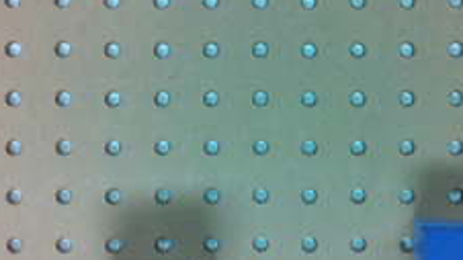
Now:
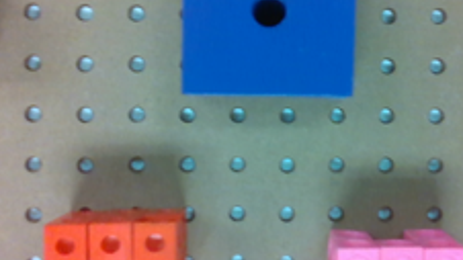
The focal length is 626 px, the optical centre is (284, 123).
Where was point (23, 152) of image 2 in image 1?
out of view
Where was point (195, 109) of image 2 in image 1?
out of view
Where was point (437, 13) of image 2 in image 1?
out of view
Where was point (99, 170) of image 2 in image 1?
out of view
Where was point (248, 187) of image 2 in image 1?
out of view
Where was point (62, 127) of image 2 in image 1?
out of view
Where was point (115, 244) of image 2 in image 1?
out of view
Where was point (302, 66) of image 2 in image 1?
out of view
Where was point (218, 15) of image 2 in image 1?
out of view
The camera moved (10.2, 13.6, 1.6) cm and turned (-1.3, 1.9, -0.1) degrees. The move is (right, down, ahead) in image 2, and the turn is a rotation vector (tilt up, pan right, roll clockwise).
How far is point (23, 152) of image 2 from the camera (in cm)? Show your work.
Same point in image 1: out of view, so can't triangulate
Depth ≈ 31.6 cm
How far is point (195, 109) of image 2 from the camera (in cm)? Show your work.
Same point in image 1: out of view, so can't triangulate
Depth ≈ 31.8 cm
